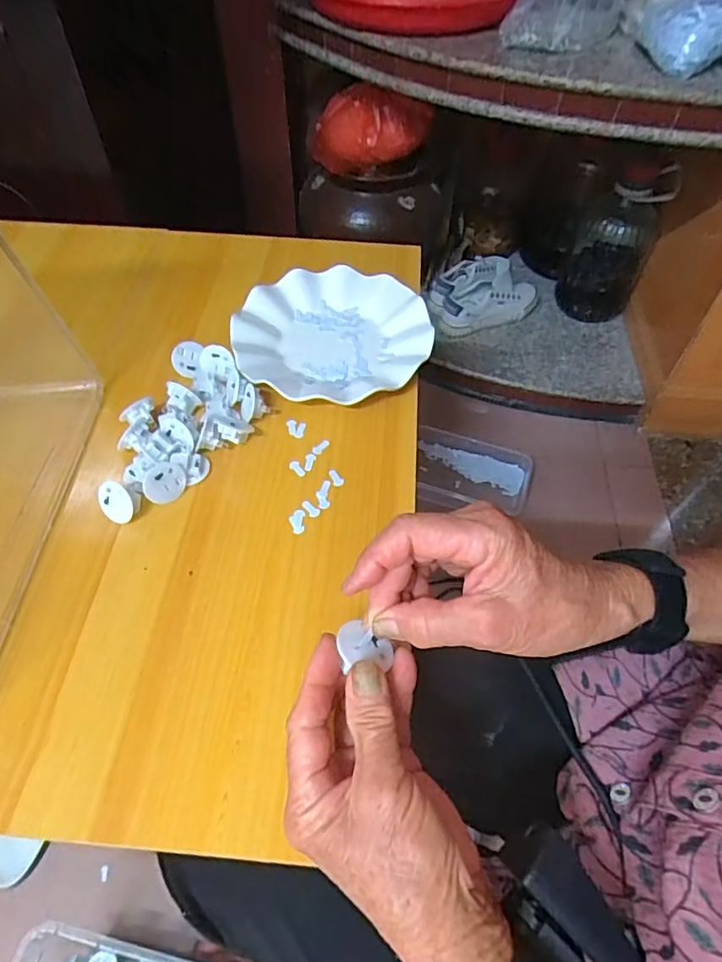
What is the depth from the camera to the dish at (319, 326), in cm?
53.7
